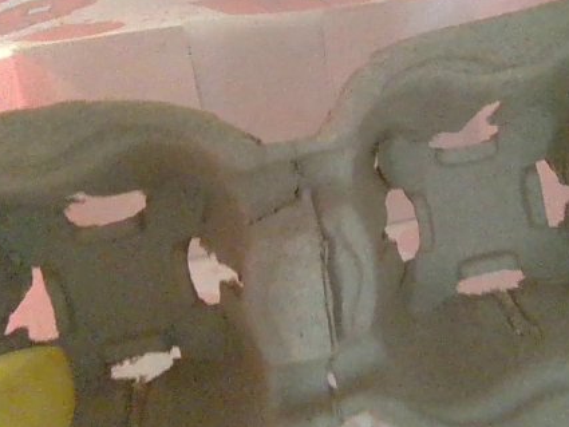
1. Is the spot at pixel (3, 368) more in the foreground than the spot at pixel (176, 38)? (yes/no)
Yes
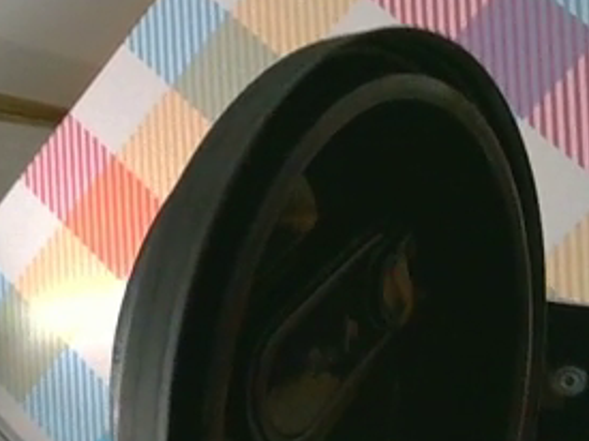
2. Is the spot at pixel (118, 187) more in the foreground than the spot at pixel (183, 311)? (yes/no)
No
